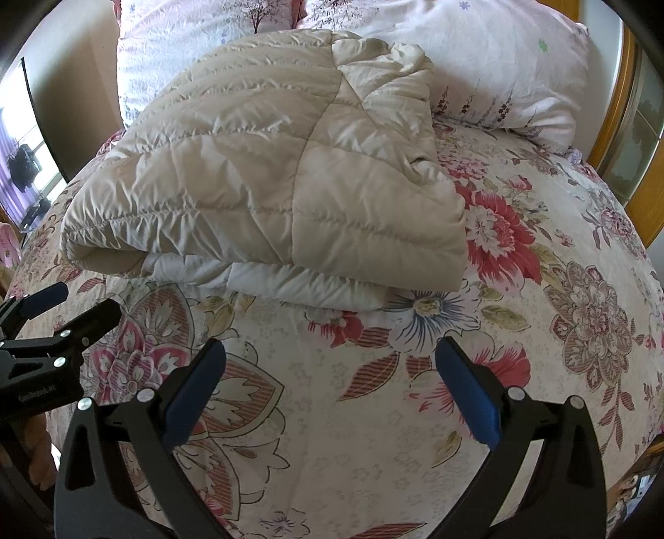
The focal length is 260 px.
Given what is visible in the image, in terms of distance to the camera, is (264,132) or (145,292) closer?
(264,132)

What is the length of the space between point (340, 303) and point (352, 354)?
0.026 m

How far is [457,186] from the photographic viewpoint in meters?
0.199

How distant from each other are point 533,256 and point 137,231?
25.4 centimetres

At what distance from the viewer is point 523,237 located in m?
0.164

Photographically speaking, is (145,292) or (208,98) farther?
(145,292)

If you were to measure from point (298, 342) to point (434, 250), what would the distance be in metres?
0.076

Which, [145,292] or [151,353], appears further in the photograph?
[145,292]

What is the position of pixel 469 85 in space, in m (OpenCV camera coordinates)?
(0.185, -0.246, 0.231)

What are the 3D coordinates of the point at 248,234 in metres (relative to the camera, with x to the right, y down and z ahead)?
(-0.030, -0.014, 0.091)

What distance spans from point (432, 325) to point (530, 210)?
17.5cm

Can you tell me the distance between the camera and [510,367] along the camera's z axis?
4.26 inches

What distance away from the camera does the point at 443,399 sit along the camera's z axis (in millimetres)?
102

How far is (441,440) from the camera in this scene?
0.090 meters

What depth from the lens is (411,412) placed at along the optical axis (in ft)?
0.326

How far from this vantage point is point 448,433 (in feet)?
0.300

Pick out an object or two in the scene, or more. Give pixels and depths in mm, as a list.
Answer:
- cream quilted jacket [266,183]: 93 mm

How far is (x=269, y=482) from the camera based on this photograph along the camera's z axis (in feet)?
0.267
